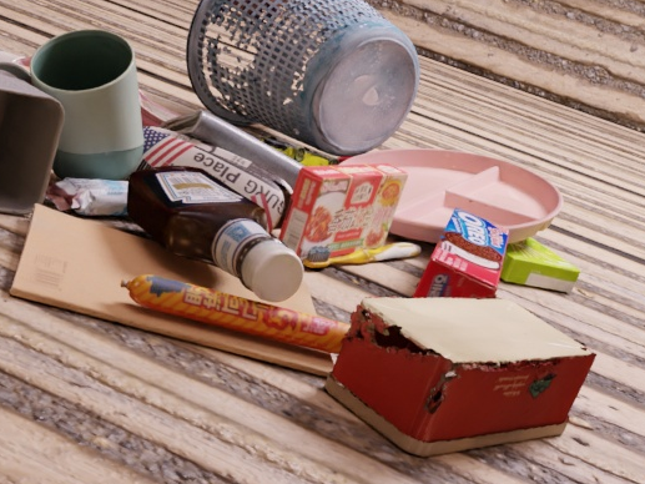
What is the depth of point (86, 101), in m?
0.883
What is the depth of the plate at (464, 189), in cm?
115.5
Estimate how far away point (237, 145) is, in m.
1.022
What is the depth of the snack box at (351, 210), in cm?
98.0
